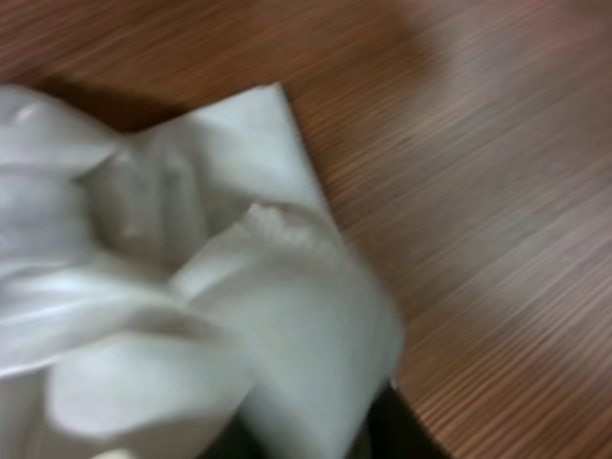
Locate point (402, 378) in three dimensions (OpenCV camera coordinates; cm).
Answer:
(5.3, 8.2, 22.6)

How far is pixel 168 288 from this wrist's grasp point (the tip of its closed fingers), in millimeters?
94

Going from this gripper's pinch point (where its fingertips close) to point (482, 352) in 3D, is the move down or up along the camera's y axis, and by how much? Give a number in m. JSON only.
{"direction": "down", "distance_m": 0.039}

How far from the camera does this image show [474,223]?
0.229 metres

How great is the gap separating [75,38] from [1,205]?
0.245ft

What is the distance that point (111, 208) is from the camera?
18.0cm

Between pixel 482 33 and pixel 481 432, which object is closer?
pixel 482 33

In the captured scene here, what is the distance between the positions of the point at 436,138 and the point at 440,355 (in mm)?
121

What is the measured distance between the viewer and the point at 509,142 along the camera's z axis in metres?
0.231

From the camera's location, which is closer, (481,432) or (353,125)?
(353,125)

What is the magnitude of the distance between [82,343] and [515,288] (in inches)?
8.83

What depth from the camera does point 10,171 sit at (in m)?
0.171

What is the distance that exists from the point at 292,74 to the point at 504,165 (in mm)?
130

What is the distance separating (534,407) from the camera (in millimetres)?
251

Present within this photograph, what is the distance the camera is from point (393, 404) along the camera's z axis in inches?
2.72

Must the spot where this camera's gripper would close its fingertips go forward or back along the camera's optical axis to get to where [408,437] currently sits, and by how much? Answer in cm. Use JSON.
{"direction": "back", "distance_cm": 3.6}

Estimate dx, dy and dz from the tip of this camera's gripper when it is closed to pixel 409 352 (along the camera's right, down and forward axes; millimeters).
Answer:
(53, 34, 131)

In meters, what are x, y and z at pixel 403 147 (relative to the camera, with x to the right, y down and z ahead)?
(0.051, -0.043, 0.215)

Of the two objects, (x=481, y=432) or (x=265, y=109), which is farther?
(x=481, y=432)

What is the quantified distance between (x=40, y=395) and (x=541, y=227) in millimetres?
263

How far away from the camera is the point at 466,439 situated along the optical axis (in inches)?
9.42

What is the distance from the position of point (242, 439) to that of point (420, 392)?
0.638ft

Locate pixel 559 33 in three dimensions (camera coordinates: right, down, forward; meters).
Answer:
(0.150, -0.116, 0.234)

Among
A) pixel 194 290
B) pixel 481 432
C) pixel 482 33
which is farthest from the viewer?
pixel 481 432

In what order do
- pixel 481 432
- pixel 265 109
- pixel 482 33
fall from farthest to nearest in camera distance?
pixel 481 432 → pixel 482 33 → pixel 265 109

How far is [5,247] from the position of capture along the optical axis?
0.171 meters

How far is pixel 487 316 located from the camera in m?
0.236
